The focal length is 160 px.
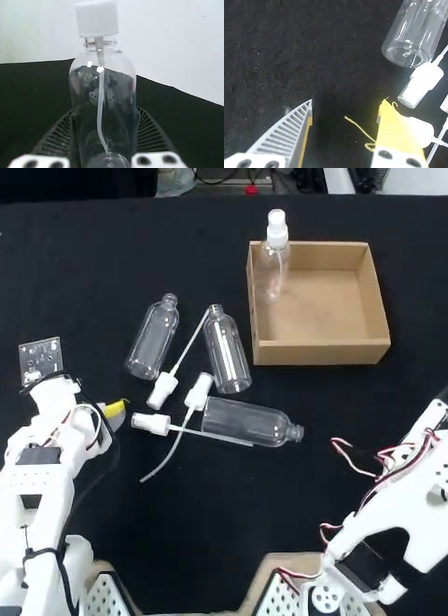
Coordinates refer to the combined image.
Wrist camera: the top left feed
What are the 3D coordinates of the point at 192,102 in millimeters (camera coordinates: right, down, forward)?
(141, 35, 272)

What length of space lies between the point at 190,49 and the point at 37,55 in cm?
63.3

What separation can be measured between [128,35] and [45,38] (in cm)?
39.1

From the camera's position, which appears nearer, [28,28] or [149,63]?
[149,63]

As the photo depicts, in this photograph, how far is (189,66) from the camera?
1.037ft

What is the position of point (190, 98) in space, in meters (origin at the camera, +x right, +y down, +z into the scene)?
(0.143, 0.029, 0.284)

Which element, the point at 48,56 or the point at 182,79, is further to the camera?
the point at 48,56

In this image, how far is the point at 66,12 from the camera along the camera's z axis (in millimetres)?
517

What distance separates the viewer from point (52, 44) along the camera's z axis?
0.609 metres

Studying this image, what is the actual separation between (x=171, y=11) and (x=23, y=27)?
2.212 ft

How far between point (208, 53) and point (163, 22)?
0.352 ft

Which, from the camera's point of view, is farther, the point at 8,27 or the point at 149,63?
the point at 8,27

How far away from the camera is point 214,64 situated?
287mm

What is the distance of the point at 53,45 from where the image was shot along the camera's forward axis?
1.991 feet

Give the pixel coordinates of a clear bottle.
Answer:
(103, 95)

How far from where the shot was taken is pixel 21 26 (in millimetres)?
745

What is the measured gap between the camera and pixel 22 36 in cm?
76.3

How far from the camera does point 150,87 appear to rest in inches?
12.32
